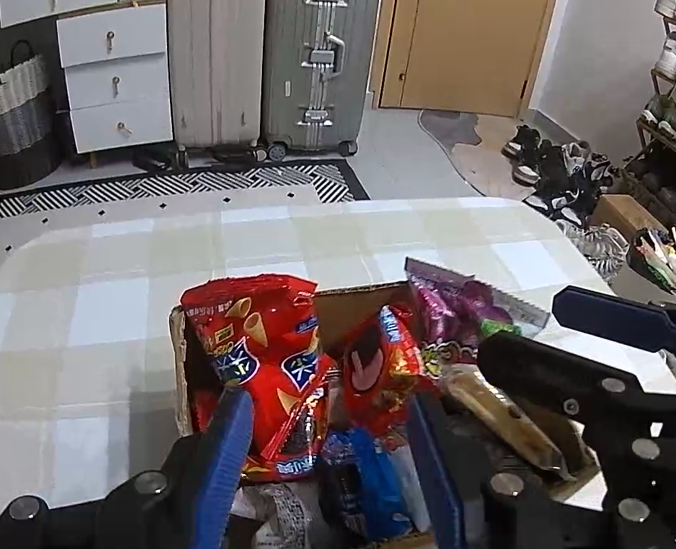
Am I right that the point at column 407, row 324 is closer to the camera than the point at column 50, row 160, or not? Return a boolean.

true

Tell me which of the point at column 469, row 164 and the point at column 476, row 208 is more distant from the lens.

point at column 469, row 164

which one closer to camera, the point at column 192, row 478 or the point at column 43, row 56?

point at column 192, row 478

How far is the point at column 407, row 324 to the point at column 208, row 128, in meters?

1.59

